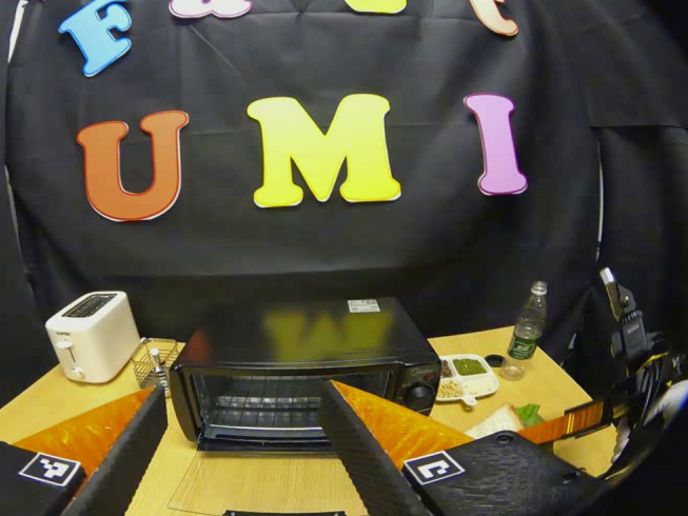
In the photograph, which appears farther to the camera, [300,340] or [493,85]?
[493,85]

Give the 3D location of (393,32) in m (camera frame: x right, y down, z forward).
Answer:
(0.177, -0.625, 0.663)

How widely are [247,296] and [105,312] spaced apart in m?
0.308

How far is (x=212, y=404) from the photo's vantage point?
410mm

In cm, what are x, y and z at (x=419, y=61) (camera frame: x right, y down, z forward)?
(22.9, -53.5, 69.2)

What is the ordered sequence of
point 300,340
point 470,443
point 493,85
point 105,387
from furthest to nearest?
1. point 493,85
2. point 105,387
3. point 300,340
4. point 470,443

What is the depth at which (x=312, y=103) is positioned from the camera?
2.225 ft

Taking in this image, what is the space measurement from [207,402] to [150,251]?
17.91 inches

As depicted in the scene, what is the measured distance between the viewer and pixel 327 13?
62.4 centimetres

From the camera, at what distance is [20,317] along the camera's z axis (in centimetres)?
57.4

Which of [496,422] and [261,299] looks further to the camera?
[261,299]

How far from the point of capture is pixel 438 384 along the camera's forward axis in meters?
0.365

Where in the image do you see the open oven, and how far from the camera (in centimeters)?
[305, 371], 34.4 centimeters

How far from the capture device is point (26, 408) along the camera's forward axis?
340 mm

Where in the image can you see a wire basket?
(145, 362)

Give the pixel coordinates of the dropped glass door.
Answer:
[268,490]

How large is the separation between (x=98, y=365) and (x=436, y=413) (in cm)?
60.0

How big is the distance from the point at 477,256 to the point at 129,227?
0.833m

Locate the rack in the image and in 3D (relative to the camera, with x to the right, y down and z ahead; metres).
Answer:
(256,408), at (-0.114, 0.253, 0.439)

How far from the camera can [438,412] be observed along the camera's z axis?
19.21 inches

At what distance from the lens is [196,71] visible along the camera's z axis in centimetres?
60.6
